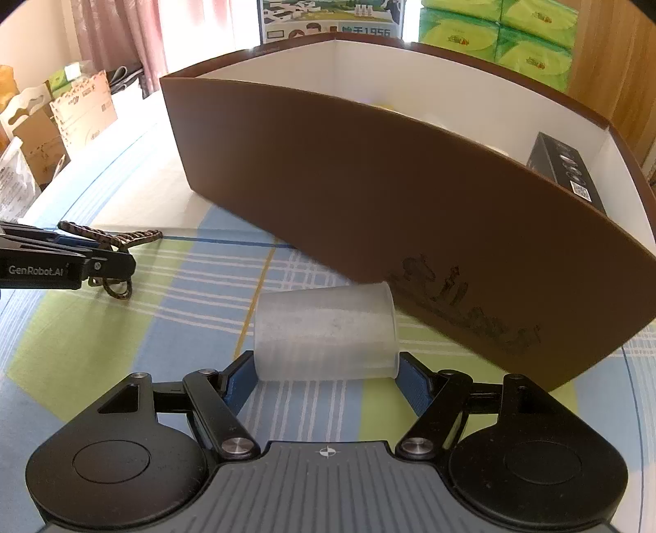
depth to the dark carton at [567, 170]	0.157 metres
3D dist the dark carton at [567, 170] to the cup at [325, 332]	0.203 metres
the box at [369, 197] camera range	0.141 metres
